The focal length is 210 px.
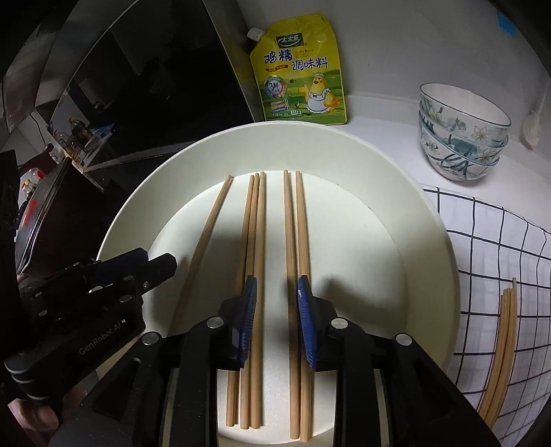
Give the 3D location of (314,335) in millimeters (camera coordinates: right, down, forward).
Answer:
(15, 39, 75)

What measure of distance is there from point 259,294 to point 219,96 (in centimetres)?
25.9

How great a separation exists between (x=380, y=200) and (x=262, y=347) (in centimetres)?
14.6

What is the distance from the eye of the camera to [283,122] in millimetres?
171

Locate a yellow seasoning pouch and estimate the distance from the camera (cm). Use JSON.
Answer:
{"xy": [303, 72], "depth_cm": 22.8}

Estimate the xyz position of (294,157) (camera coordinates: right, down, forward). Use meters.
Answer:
(0.017, -0.075, 0.196)

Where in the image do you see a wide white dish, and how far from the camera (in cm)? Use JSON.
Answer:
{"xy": [430, 247], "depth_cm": 10.6}

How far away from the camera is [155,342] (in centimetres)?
6.4

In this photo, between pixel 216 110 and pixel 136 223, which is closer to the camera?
pixel 136 223

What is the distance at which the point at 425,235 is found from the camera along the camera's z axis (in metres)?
0.110

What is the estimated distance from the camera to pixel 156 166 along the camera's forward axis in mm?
353

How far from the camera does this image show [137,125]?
12.69 inches

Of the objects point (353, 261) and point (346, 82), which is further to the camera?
point (346, 82)

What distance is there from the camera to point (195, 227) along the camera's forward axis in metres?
0.212

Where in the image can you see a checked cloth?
(499, 261)

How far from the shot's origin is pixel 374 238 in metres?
0.160

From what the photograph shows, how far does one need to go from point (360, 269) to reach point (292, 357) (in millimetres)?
83

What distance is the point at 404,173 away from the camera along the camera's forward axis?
117 mm

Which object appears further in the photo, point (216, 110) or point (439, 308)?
point (216, 110)

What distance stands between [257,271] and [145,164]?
381 millimetres
